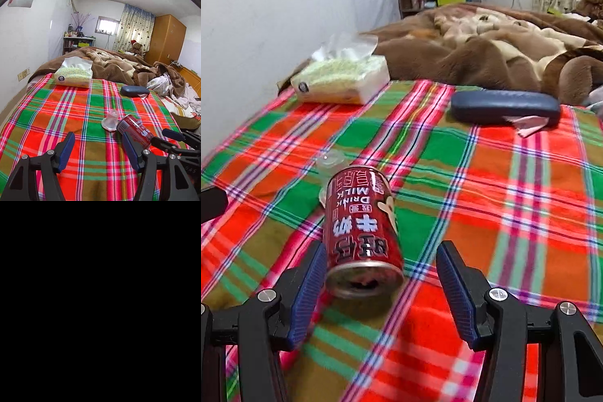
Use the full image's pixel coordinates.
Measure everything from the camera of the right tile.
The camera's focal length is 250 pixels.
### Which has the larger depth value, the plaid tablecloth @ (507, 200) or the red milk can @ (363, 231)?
The plaid tablecloth, it's more distant.

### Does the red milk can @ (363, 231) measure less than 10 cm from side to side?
Yes

